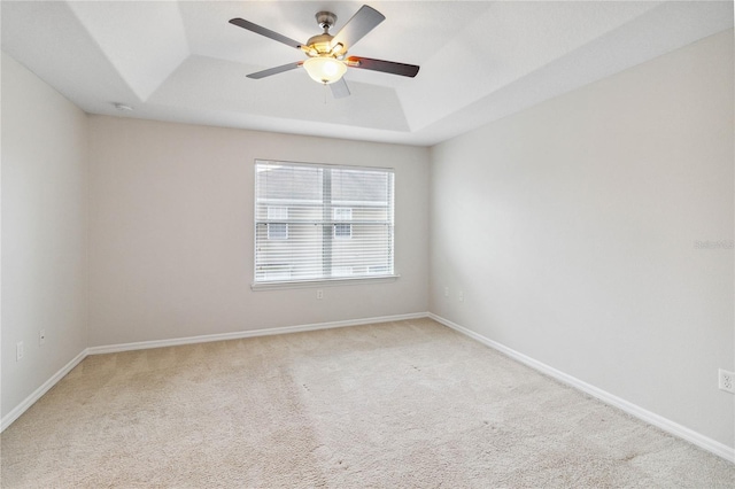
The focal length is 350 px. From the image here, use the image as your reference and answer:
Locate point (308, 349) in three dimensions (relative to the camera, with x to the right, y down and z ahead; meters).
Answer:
(-0.62, 1.11, 3.69)

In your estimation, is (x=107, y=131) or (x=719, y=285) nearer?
(x=719, y=285)

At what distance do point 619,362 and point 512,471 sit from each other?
1.32 meters

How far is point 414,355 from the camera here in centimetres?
353

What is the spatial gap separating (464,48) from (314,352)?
10.1 ft

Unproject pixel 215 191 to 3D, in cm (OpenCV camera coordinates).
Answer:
(-170, -60, 391)

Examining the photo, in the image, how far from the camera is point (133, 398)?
2.62 metres

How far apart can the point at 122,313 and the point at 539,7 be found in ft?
14.6

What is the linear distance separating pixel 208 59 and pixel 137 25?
71 cm

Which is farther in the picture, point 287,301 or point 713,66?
point 287,301

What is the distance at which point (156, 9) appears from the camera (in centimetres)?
227

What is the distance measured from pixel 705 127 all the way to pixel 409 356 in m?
2.79

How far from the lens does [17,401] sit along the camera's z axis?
239cm

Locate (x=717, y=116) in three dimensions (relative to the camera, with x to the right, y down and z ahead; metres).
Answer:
(2.02, -0.74, 2.02)

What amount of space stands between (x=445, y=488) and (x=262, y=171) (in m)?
3.57

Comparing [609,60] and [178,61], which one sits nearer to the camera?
[609,60]

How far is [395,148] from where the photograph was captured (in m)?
4.72

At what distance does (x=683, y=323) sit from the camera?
2.19 metres

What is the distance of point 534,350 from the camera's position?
128 inches

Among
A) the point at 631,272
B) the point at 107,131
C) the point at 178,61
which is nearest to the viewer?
the point at 631,272

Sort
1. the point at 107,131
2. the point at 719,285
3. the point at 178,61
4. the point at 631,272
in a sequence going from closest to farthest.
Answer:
1. the point at 719,285
2. the point at 631,272
3. the point at 178,61
4. the point at 107,131

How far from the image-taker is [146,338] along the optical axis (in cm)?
370

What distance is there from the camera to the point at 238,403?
256 centimetres
